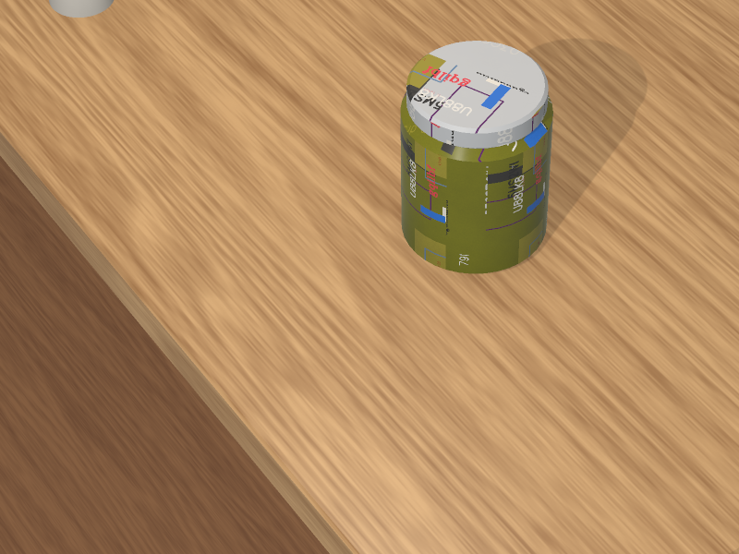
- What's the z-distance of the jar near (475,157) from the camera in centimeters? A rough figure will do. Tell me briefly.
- Roughly 121 centimeters.
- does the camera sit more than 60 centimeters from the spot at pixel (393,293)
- Yes.
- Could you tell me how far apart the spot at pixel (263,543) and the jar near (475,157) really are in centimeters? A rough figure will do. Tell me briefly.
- Looks like 91 centimeters.
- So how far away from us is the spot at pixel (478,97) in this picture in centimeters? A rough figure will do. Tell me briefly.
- About 121 centimeters.
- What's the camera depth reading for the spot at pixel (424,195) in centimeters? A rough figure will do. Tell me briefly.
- The depth is 124 centimeters.
